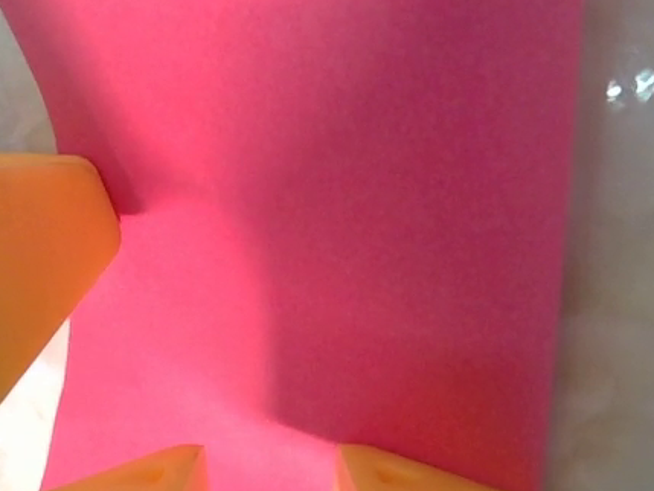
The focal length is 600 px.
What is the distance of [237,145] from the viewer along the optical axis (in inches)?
3.30

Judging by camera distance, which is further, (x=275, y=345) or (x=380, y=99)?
(x=275, y=345)

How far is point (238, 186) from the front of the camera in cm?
8.6

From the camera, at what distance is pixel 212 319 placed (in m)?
0.099

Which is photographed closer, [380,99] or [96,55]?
[380,99]

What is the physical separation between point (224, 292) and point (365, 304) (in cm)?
2.5

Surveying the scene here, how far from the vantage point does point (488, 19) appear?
64mm

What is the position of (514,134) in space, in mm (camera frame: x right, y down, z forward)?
(20, -12, 66)

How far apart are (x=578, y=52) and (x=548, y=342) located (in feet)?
0.104

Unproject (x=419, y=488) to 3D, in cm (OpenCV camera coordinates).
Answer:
(1.1, 3.0, 7.5)

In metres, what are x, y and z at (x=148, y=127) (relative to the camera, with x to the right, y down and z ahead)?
(-0.028, -0.019, 0.092)

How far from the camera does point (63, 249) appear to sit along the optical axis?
0.260 feet

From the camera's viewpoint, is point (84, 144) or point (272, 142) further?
point (84, 144)

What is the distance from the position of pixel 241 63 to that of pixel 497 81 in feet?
0.109

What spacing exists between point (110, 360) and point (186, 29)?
7.0 centimetres

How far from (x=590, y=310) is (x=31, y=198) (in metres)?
0.068

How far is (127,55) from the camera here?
3.56 inches

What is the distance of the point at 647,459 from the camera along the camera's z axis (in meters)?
0.070

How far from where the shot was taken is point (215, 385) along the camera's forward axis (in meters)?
0.103

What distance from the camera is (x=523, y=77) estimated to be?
0.064 meters

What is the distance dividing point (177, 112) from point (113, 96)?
0.015 metres
